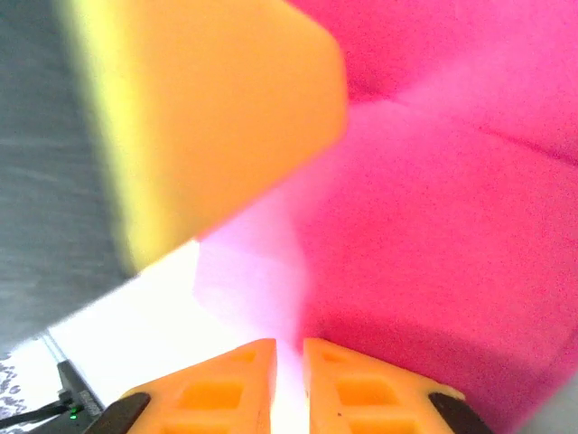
### Give me the range from the camera to the point at 233,360.
A) 4.8 centimetres
B) 19.5 centimetres
C) 12.3 centimetres
D) 7.7 centimetres
D

### Check which of the point at 462,156 and the point at 301,301 is farther from the camera.
A) the point at 301,301
B) the point at 462,156
A

### I'd like to know how much farther the point at 283,338 is than the point at 560,345 from where the camera is.
A) 4.6 centimetres
B) 1.4 centimetres
C) 2.5 centimetres
A

### quick check: the point at 448,284 or the point at 119,260 closer to cam?
A) the point at 448,284
B) the point at 119,260
B

### Measure the point at 448,284 to the point at 233,360, straight line.
A) 39.8 centimetres
B) 4.7 centimetres
C) 9.6 centimetres
D) 19.5 centimetres
B

